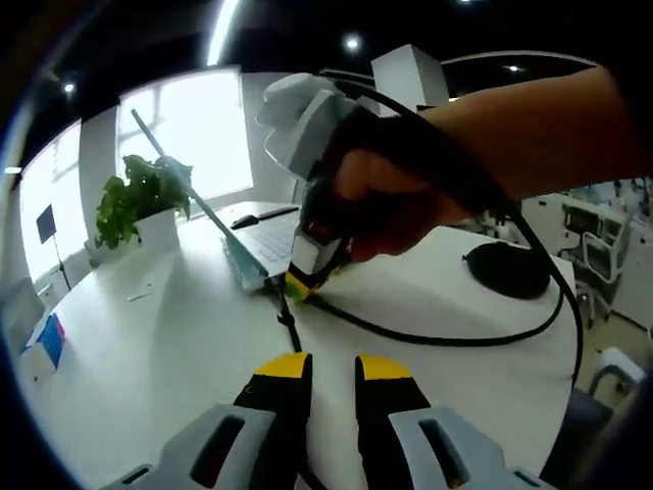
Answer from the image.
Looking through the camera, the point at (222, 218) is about 1.027 meters away.
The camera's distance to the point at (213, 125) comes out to 1.973 meters.
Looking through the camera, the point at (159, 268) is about 0.404 meters away.
